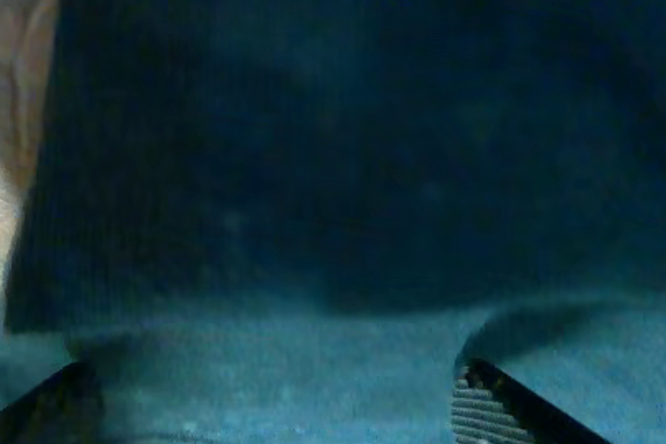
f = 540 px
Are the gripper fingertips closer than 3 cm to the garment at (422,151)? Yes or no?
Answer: no
